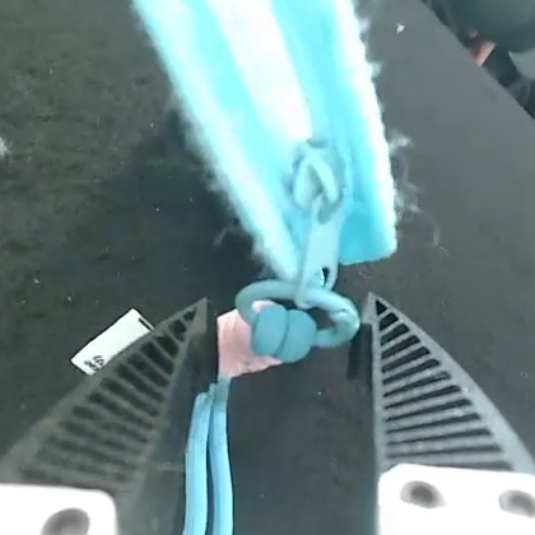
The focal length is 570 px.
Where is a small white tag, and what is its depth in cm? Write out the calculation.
Pixel: (112, 340)
Edges: (79, 368), (144, 317)
Apparent size = √((144 − 79)² + (368 − 317)²) = 83 px
Real size ≈ 3.0 cm
Depth = focal length × real size / apparent size = 570 × 3.0 / 83 = 20.6 cm
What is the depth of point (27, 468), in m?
0.083
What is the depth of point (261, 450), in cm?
21.8
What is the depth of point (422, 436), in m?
0.091
